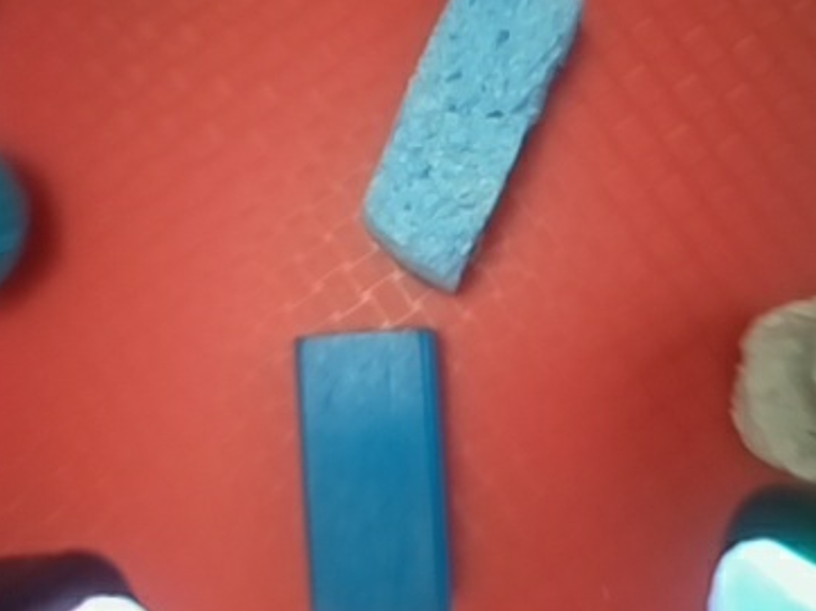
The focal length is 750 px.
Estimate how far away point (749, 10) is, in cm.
16.8
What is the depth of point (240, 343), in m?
0.177
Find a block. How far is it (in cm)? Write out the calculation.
Position in the image: (375, 476)
Opposite edges: (302, 483), (444, 475)
Apparent span = √((444 - 302)² + (483 - 475)²) = 142 px
Physical span ≈ 3.1 cm
Distance from the camera = focal length · physical span / apparent span = 750 · 3.1 / 142 = 16.4 cm
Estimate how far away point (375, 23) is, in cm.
17.6
